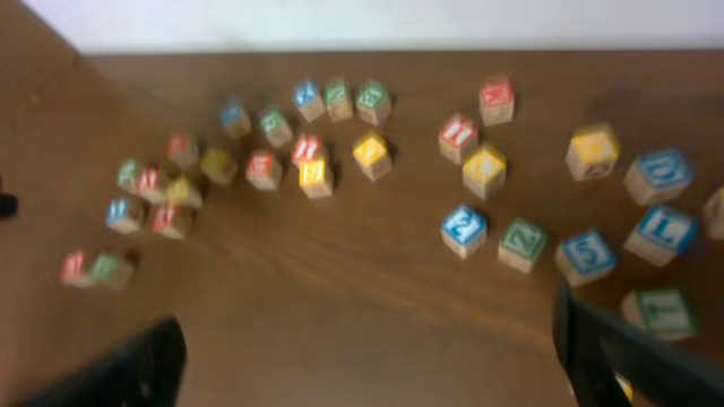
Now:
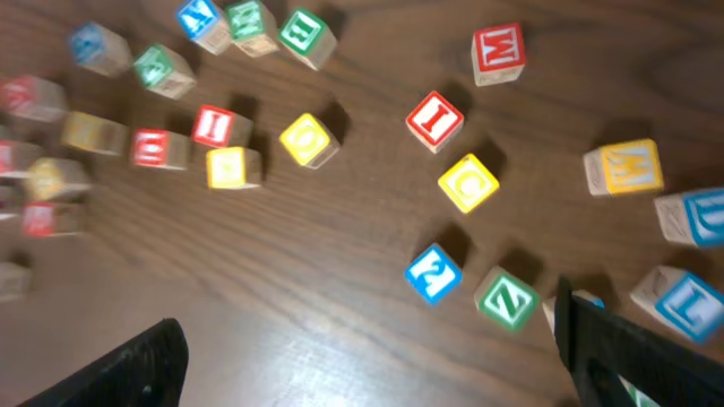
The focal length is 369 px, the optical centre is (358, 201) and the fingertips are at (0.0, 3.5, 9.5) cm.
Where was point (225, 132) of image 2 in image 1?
[313, 153]
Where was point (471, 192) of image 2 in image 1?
[485, 171]
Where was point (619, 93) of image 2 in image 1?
[580, 122]
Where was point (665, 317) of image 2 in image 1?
[647, 240]
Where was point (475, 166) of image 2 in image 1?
[488, 156]
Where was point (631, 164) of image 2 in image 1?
[593, 146]
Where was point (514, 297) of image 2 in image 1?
[527, 237]
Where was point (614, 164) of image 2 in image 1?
[583, 148]
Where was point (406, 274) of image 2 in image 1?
[442, 228]
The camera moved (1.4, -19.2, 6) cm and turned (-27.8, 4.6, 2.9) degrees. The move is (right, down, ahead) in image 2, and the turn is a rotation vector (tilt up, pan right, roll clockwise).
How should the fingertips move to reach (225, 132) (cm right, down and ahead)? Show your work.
Same point in image 1: (313, 153)
Lens distortion: small
Without the rotation = (313, 153) rotated by (27.8, -4.6, -2.9) degrees = (261, -58)
Disparity in y = -58 - 132 = -190 px
Pixels from centre = -58 - 201 = -259 px
Depth = (focal length * move down - pixels from centre * move ahead) / disparity = (369 * (-19.2) - (-259) * 6) / (-190) = (-7084.8 - (-1554)) / (-190) = -5530.8 / (-190) = 29.1 cm
Right of the camera = (x - centre x) * depth / focal length = (225 - 358) * 29.1 / 369 = -10.5 cm
Down from the camera = (y - centre y) * depth / focal length = (132 - 201) * 29.1 / 369 = -5.4 cm
Offset = (right, down, depth) - fingertips = (-10.5, -5.4, 29.1) - (0.0, 3.5, 9.5) = (-10.5, -8.9, 19.6) cm
Between the fingers? no
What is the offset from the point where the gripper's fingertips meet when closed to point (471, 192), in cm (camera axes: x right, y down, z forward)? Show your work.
Same point in image 1: (485, 171)
Lens distortion: small
Without the rotation = (485, 171) rotated by (27.8, -4.6, -2.9) degrees = (465, -37)
Disparity in y = -37 - 192 = -229 px
Pixels from centre = -37 - 201 = -238 px
Depth = (focal length * move down - pixels from centre * move ahead) / disparity = (369 * (-19.2) - (-238) * 6) / (-229) = (-7084.8 - (-1428)) / (-229) = -5656.8 / (-229) = 24.7 cm
Right of the camera = (x - centre x) * depth / focal length = (471 - 358) * 24.7 / 369 = 7.6 cm
Down from the camera = (y - centre y) * depth / focal length = (192 - 201) * 24.7 / 369 = -0.6 cm
Offset = (right, down, depth) - fingertips = (7.6, -0.6, 24.7) - (0.0, 3.5, 9.5) = (7.6, -4.1, 15.2) cm
Between the fingers? no
